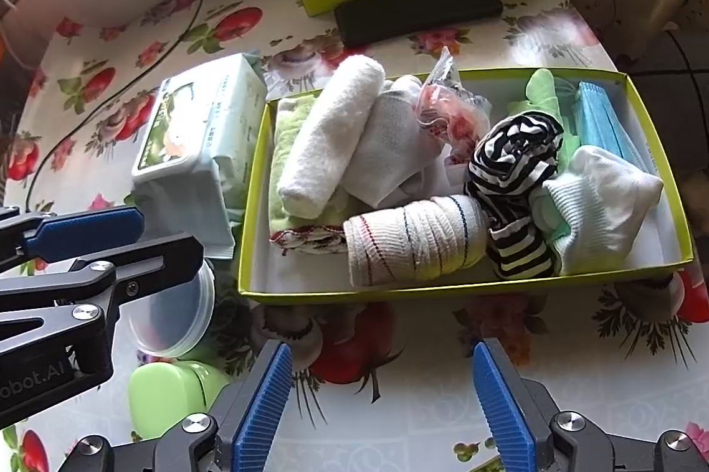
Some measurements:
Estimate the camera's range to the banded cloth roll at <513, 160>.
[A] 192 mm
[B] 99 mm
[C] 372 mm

[A]

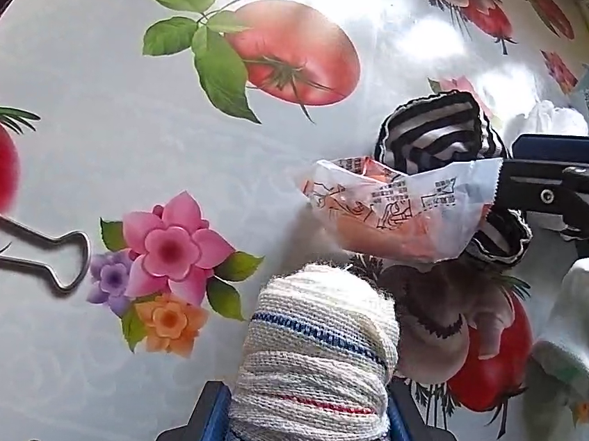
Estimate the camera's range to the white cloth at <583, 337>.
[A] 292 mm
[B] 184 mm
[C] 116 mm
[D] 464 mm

[B]

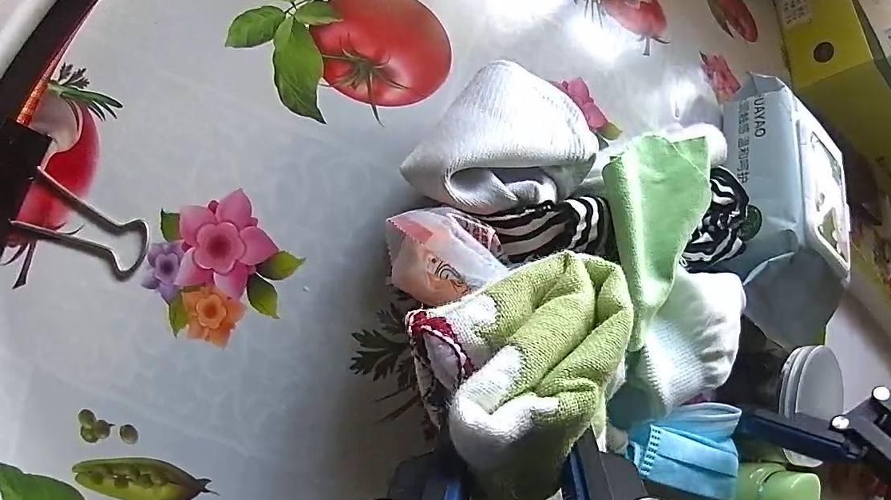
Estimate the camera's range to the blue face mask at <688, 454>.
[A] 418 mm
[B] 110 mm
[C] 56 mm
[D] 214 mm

[D]

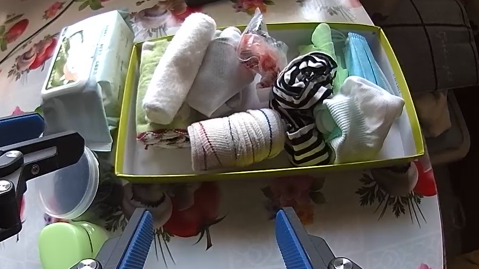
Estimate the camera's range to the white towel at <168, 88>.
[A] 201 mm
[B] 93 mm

[A]

